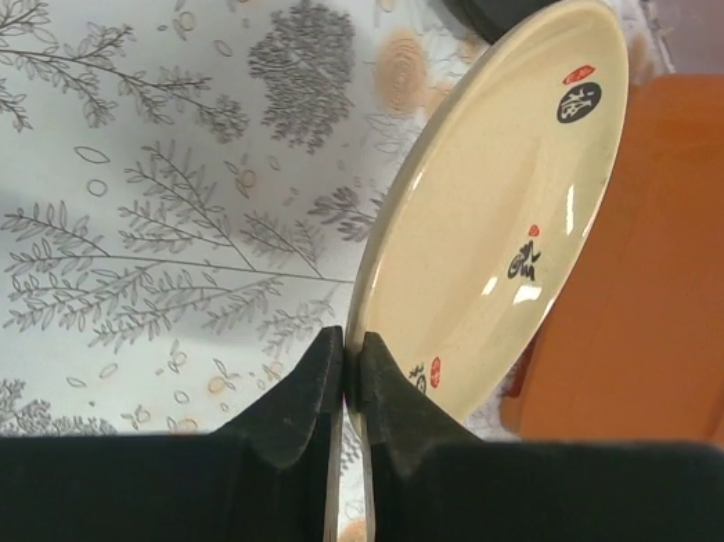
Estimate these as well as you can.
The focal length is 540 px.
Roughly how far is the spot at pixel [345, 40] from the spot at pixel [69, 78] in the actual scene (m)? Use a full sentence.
A string stretched from the spot at pixel [345, 40] to the spot at pixel [69, 78] would measure 0.120 meters.
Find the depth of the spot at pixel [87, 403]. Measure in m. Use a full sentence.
Measured from the camera, the spot at pixel [87, 403] is 0.210 meters away.
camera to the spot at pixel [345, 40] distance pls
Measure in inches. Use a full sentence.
From the lens, the spot at pixel [345, 40] is about 9.6 inches away.
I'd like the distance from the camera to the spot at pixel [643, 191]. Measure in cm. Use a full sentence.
Seen from the camera, the spot at pixel [643, 191] lies at a depth of 40.0 centimeters.
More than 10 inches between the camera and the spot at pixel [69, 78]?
no
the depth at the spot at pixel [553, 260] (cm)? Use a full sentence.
Measured from the camera, the spot at pixel [553, 260] is 23.5 centimeters away.
